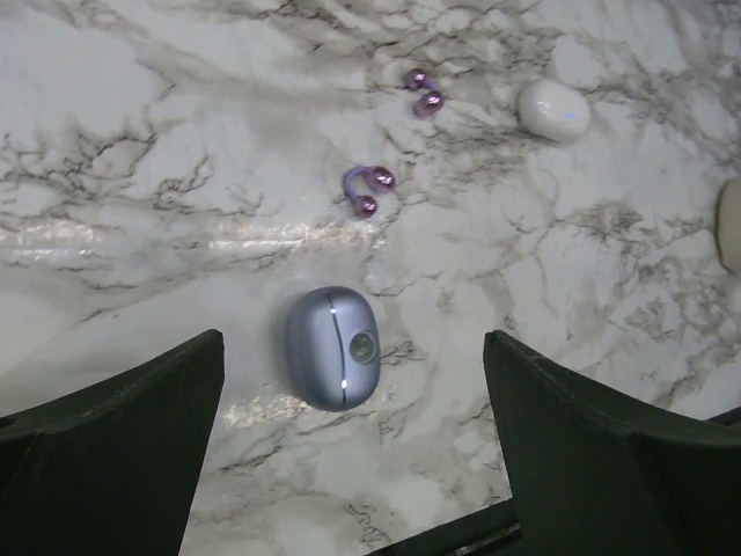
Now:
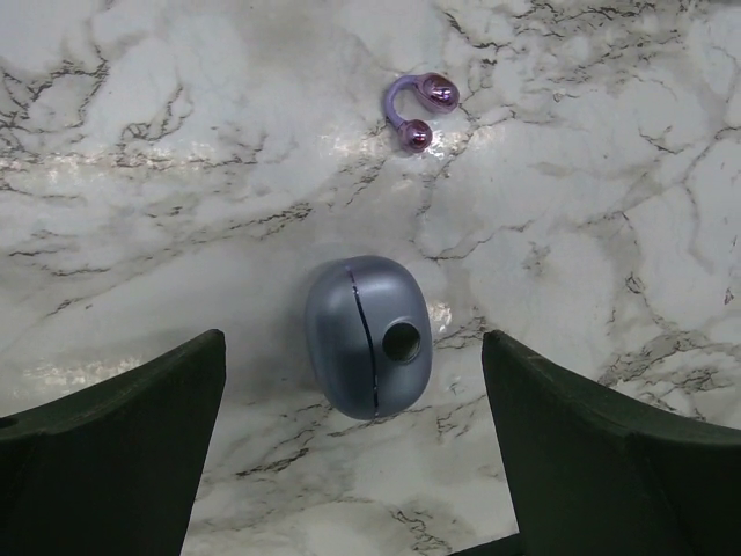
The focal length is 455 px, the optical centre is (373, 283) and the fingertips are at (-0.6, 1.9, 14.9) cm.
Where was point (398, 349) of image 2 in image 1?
[360, 353]
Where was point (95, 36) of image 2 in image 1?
[150, 116]
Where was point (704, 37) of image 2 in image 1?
[537, 163]
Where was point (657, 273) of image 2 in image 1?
[523, 315]
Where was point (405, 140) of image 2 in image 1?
[359, 209]
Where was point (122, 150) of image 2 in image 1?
[159, 196]
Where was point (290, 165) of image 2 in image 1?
[278, 219]
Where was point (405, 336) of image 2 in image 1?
[364, 344]
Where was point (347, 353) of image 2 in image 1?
[323, 354]
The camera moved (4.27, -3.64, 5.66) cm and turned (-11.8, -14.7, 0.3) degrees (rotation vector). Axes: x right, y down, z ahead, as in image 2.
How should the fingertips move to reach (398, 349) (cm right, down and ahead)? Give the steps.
Match in image 1: (360, 353)
Lens distortion: small
Corrected for the turn = (360, 353) rotated by (11.8, 14.7, -0.3) degrees = (479, 259)
Disparity in y = 259 - 349 = -90 px
Pixels from centre = 259 - 283 = -24 px
Depth = (focal length · move down - pixels from centre · move ahead) / disparity = (455 · (-3.64) - (-24) · 5.66) / (-90) = (-1656.2 - (-135.84)) / (-90) = -1520.36 / (-90) = 16.9 cm
Right of the camera = (x - centre x) · depth / focal length = (398 - 373) · 16.9 / 455 = 0.9 cm
Down from the camera = (y - centre y) · depth / focal length = (349 - 283) · 16.9 / 455 = 2.5 cm
Offset = (right, down, depth) - fingertips = (0.9, 2.5, 16.9) - (-0.6, 1.9, 14.9) = (1.5, 0.6, 2.0) cm
Between the fingers? no
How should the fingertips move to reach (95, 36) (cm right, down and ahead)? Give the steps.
Match in image 1: (150, 116)
Lens distortion: small
Corrected for the turn = (150, 116) rotated by (11.8, 14.7, -0.3) degrees = (266, 21)
Disparity in x = 266 - 95 = 171 px
Pixels from centre = 266 - 373 = -107 px
Depth = (focal length · move right - pixels from centre · move ahead) / disparity = (455 · 4.27 - (-107) · 5.66) / 171 = (1942.85 - (-605.62)) / 171 = 2548.47 / 171 = 14.9 cm
Right of the camera = (x - centre x) · depth / focal length = (95 - 373) · 14.9 / 455 = -9.1 cm
Down from the camera = (y - centre y) · depth / focal length = (36 - 283) · 14.9 / 455 = -8.1 cm
Offset = (right, down, depth) - fingertips = (-9.1, -8.1, 14.9) - (-0.6, 1.9, 14.9) = (-8.5, -10.0, 0.0) cm
Between the fingers? no
